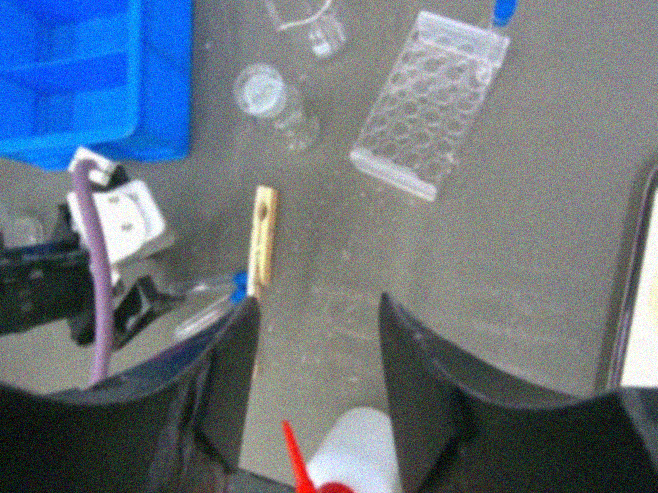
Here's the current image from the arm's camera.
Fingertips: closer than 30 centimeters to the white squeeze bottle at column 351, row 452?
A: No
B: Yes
B: Yes
